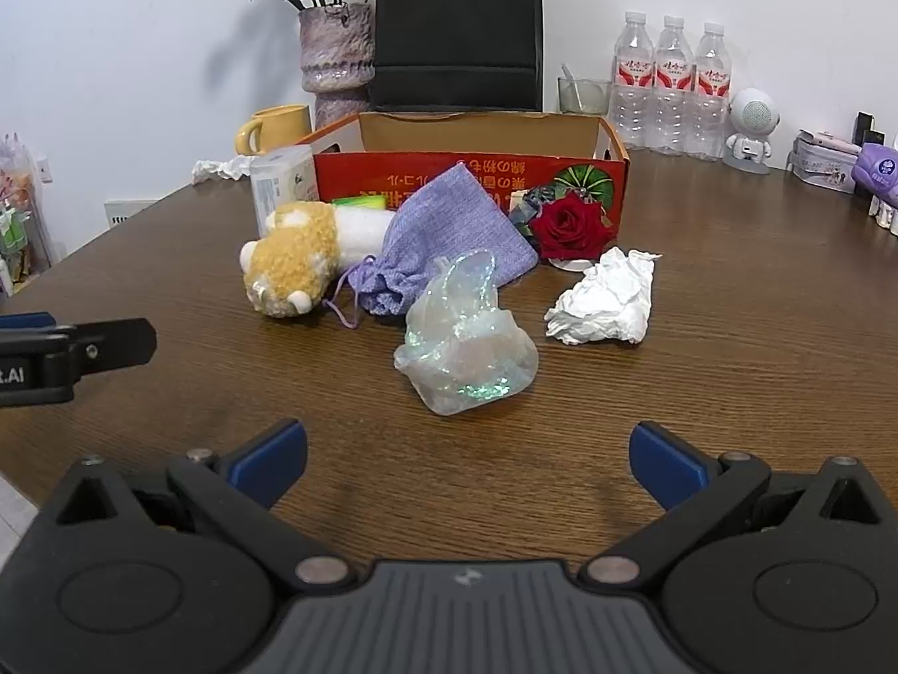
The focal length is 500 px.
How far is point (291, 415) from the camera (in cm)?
24.2
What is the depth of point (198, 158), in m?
1.004
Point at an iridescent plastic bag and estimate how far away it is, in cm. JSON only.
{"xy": [467, 354], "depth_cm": 21.8}
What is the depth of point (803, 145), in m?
0.642
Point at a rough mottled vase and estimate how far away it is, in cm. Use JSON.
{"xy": [337, 35], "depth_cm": 68.2}
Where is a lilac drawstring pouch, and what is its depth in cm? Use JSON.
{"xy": [452, 219], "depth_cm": 35.5}
